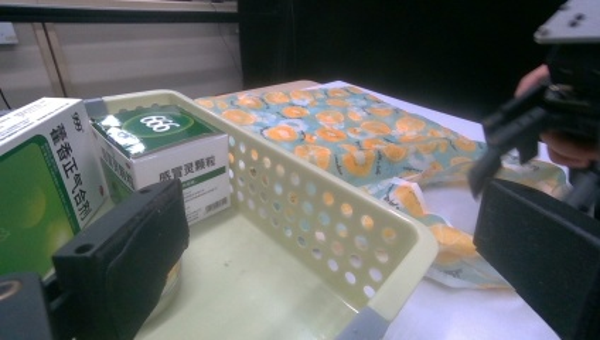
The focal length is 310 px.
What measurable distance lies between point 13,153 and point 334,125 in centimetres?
38.2

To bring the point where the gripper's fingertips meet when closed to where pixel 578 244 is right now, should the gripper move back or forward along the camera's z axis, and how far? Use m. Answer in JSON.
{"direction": "back", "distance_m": 0.051}

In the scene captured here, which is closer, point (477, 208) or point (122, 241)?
point (122, 241)

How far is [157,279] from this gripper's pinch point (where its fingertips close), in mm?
62

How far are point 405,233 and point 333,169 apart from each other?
0.201 metres

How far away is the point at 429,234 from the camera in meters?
0.157

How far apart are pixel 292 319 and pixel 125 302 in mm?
154

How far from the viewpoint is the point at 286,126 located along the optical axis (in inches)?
18.17

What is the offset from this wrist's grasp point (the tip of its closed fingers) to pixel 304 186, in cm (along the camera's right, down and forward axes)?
(-0.6, 0.3, 9.7)

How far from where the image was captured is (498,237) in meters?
0.083

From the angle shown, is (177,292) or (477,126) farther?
(477,126)

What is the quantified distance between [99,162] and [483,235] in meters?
0.287

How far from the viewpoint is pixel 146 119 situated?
0.253 metres

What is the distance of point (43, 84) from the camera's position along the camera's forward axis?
3.953ft

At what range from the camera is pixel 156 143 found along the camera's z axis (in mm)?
220

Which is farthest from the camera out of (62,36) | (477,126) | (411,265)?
(62,36)

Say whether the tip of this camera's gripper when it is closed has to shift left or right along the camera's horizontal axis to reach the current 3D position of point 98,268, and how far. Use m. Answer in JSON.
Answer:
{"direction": "left", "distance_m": 0.047}

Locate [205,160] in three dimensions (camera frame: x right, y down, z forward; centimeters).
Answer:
(-7.5, -0.8, 24.4)

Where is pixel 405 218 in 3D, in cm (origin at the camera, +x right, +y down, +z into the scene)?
(5.7, 2.6, 16.5)

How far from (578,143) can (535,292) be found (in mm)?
244

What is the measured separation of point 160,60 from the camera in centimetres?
149.2

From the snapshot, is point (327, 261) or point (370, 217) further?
point (327, 261)

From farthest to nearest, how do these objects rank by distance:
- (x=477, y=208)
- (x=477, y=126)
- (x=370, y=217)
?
(x=477, y=126) > (x=477, y=208) > (x=370, y=217)

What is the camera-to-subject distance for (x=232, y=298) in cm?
20.7

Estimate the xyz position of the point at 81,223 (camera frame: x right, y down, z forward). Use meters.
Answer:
(-0.174, 0.042, 0.242)

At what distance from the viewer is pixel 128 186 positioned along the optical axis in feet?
0.734

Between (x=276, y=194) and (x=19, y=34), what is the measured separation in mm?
1428
